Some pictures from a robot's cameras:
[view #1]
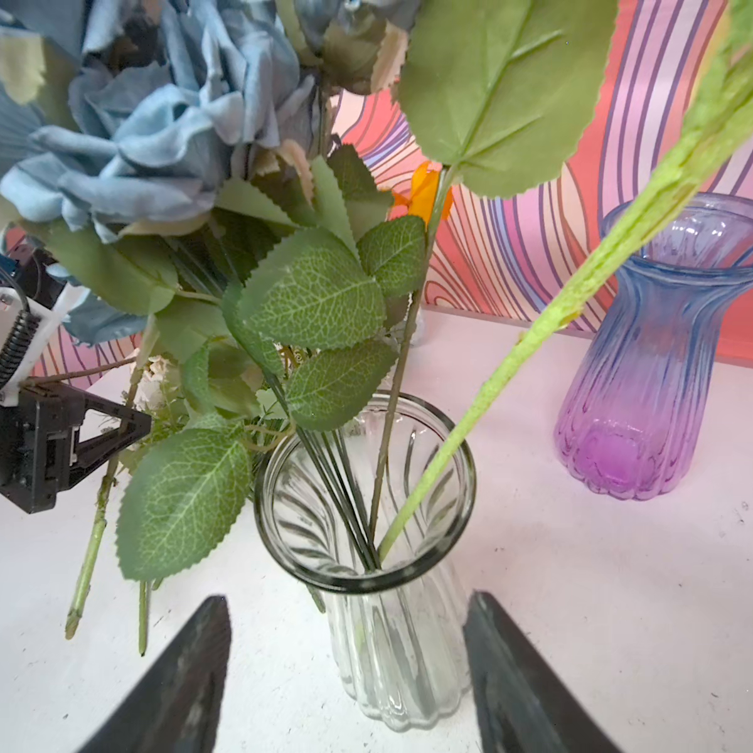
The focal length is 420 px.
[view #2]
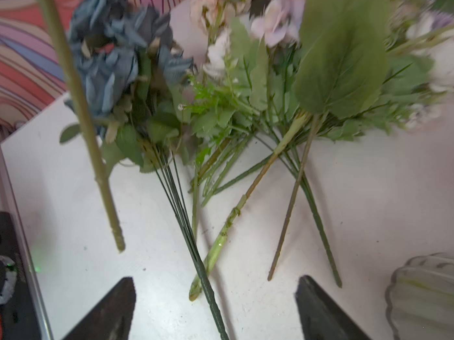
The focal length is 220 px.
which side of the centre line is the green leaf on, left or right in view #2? right
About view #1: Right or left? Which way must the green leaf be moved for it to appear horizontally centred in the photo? left
